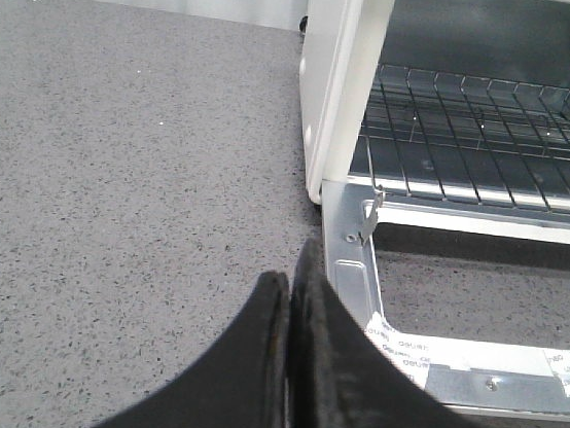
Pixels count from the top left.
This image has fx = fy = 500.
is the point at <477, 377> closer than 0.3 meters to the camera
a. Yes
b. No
a

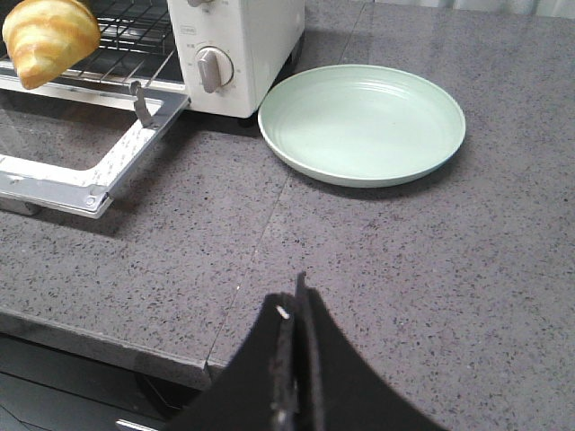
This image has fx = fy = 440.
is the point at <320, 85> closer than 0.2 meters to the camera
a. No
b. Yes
a

